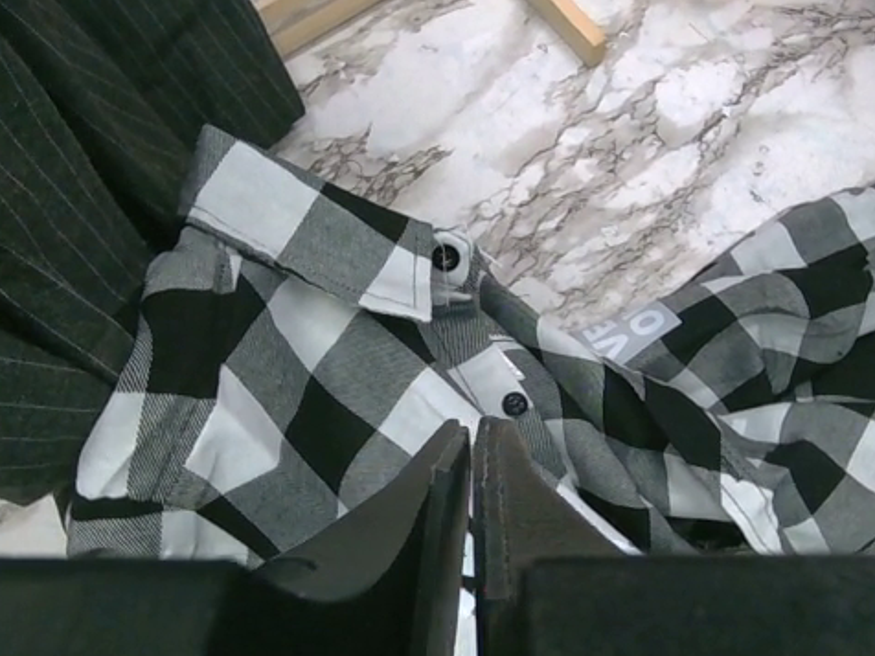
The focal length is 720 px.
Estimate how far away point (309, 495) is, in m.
0.272
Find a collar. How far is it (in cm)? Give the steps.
Pixel: (357, 250)
Edge pixels: (190, 174), (430, 282)
Size in pixels = sqrt((430 - 190)^2 + (282 - 174)^2) = 263 px
Actual size: about 10.3 cm
Distance = focal length * actual size / size in pixels = 720 * 10.3 / 263 = 28.2 cm
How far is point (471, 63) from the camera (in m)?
0.495
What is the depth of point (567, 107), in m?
0.485
